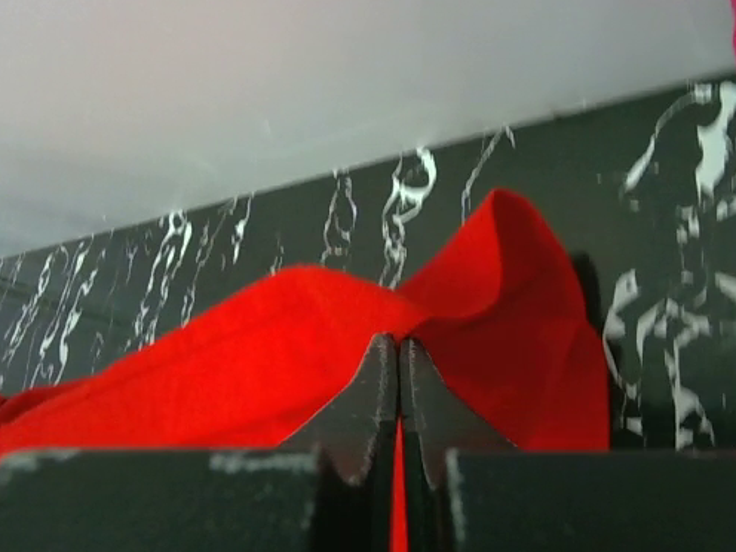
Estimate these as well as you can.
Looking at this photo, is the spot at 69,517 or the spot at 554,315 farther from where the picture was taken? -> The spot at 554,315.
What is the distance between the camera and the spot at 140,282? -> 0.430 metres.
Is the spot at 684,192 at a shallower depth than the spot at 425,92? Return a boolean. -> True
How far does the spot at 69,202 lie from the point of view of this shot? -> 0.447 metres.
